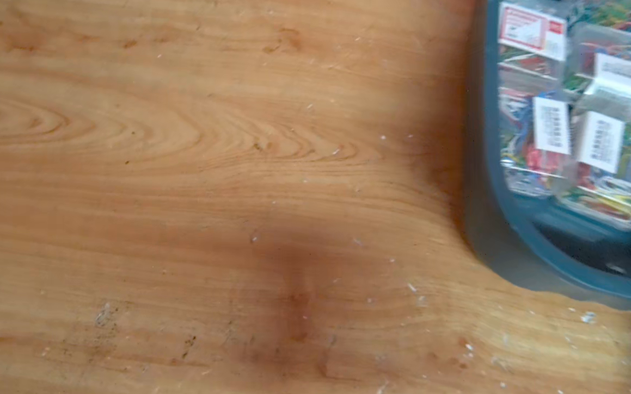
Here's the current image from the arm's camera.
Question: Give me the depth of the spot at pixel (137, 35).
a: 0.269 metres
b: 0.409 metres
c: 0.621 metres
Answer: a

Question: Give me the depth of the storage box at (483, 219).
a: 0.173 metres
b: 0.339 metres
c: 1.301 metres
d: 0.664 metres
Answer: a

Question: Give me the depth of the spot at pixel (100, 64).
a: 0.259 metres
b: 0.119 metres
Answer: a

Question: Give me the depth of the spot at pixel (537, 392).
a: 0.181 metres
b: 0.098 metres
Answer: a

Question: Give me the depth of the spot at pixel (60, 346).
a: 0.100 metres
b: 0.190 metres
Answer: b

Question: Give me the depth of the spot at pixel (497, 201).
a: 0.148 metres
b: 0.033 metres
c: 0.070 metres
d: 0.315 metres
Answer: a

